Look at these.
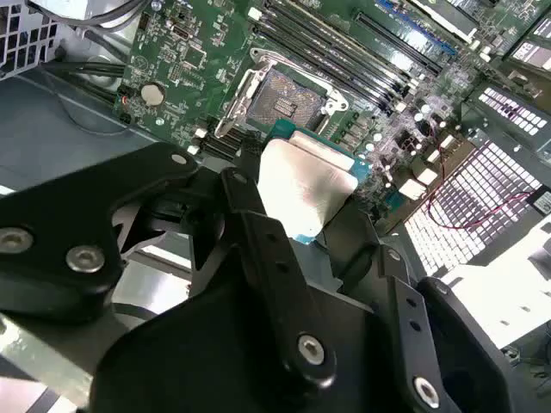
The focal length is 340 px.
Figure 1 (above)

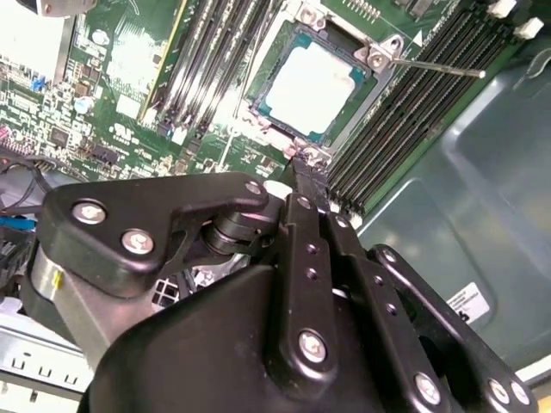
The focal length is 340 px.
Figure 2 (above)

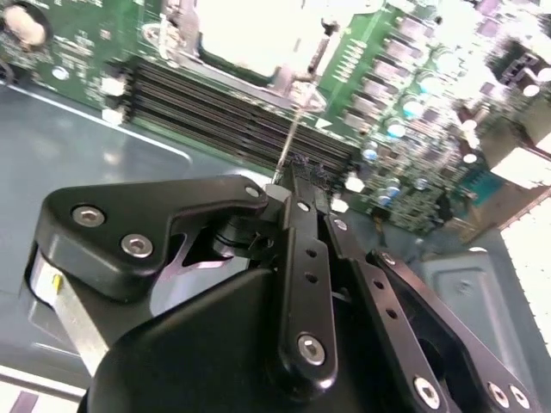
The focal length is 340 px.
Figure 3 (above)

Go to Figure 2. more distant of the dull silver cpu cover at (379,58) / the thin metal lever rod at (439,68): The dull silver cpu cover.
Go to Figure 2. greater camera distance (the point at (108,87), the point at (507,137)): The point at (108,87).
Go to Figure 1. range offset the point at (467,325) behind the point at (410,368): 0.028m.
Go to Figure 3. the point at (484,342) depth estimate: 0.153m.
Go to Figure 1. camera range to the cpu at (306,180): 0.145m.
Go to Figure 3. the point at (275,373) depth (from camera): 0.060m.
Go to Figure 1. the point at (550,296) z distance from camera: 0.493m.
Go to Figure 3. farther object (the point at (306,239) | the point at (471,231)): The point at (471,231).
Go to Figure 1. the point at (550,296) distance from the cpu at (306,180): 0.542m.
